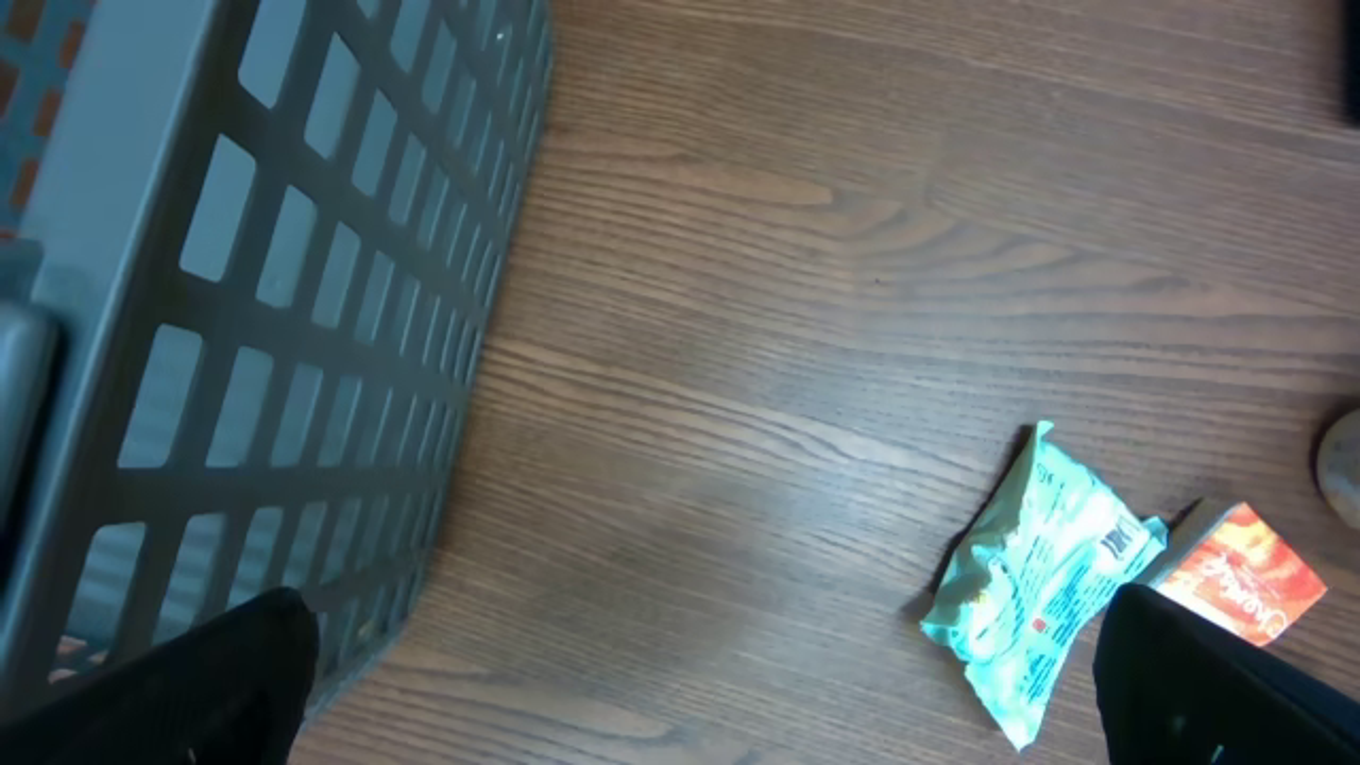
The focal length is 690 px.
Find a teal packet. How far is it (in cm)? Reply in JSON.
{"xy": [1055, 545], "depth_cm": 31.0}
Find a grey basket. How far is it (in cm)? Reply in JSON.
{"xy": [270, 213], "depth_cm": 13.9}
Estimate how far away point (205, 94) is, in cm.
10.9
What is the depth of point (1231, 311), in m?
0.348
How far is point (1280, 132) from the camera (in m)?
0.359
